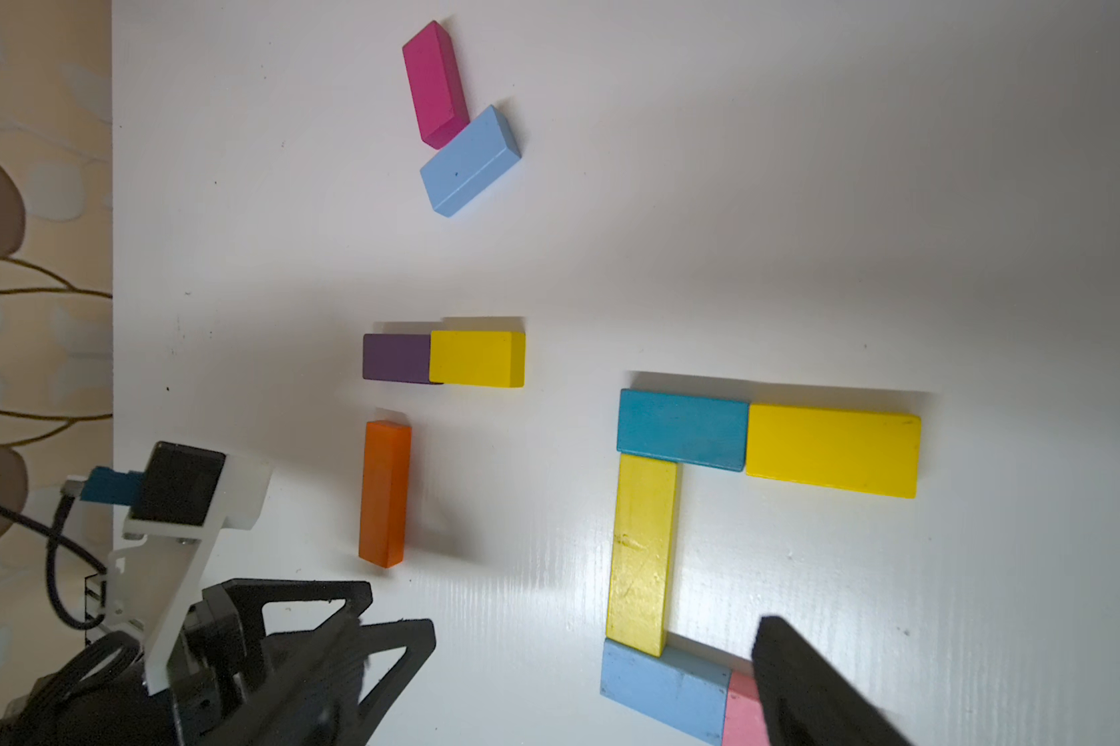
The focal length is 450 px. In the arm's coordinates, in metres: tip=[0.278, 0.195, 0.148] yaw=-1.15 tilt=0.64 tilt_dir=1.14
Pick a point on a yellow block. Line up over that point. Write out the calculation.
Yellow block: at (855, 451)
Going straight down, the gripper lands at: (676, 512)
Gap right in the image ≈ 0.070 m
Gap up in the image ≈ 0.031 m
Image right, in the arm's axes = (cos(yaw), sin(yaw)) = (cos(-1.15), sin(-1.15)) = (0.408, -0.913)
Image up, in the arm's axes = (-sin(yaw), cos(yaw)) = (0.913, 0.408)
Move = gap right × image right + gap up × image up = 0.070 × (0.408, -0.913) + 0.031 × (0.913, 0.408) = (0.057, -0.051) m
Target = tip + move = (0.278, 0.195) + (0.057, -0.051) = (0.335, 0.144) m
Length of the move = √(0.057² + (-0.051)²) = 0.076 m
Lined up before the move (within 0.02 m)? 0.076 ≥ 0.02, so no
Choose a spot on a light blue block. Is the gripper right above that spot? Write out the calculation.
Light blue block: at (481, 151)
Going straight down, the gripper lands at: (676, 512)
Gap right in the image ≈ -0.108 m
Gap up in the image ≈ 0.180 m
Image right, in the arm's axes = (cos(yaw), sin(yaw)) = (cos(-1.15), sin(-1.15)) = (0.408, -0.913)
Image up, in the arm's axes = (-sin(yaw), cos(yaw)) = (0.913, 0.408)
Move = gap right × image right + gap up × image up = -0.108 × (0.408, -0.913) + 0.180 × (0.913, 0.408) = (0.120, 0.172) m
Target = tip + move = (0.278, 0.195) + (0.120, 0.172) = (0.398, 0.367) m
Length of the move = √(0.120² + 0.172²) = 0.210 m
Lined up (within 0.02 m)? 0.210 ≥ 0.02, so no
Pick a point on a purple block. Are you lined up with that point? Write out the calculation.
Purple block: at (397, 354)
Going straight down, the gripper lands at: (676, 512)
Gap right in the image ≈ -0.176 m
Gap up in the image ≈ 0.076 m
Image right, in the arm's axes = (cos(yaw), sin(yaw)) = (cos(-1.15), sin(-1.15)) = (0.408, -0.913)
Image up, in the arm's axes = (-sin(yaw), cos(yaw)) = (0.913, 0.408)
Move = gap right × image right + gap up × image up = -0.176 × (0.408, -0.913) + 0.076 × (0.913, 0.408) = (-0.002, 0.192) m
Target = tip + move = (0.278, 0.195) + (-0.002, 0.192) = (0.276, 0.387) m
Length of the move = √((-0.002)² + 0.192²) = 0.192 m
Lined up (within 0.02 m)? 0.192 ≥ 0.02, so no
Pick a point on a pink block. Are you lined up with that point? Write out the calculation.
Pink block: at (428, 51)
Going straight down, the gripper lands at: (676, 512)
Gap right in the image ≈ -0.148 m
Gap up in the image ≈ 0.245 m
Image right, in the arm's axes = (cos(yaw), sin(yaw)) = (cos(-1.15), sin(-1.15)) = (0.408, -0.913)
Image up, in the arm's axes = (-sin(yaw), cos(yaw)) = (0.913, 0.408)
Move = gap right × image right + gap up × image up = -0.148 × (0.408, -0.913) + 0.245 × (0.913, 0.408) = (0.163, 0.235) m
Target = tip + move = (0.278, 0.195) + (0.163, 0.235) = (0.441, 0.430) m
Length of the move = √(0.163² + 0.235²) = 0.286 m
Lined up (within 0.02 m)? 0.286 ≥ 0.02, so no
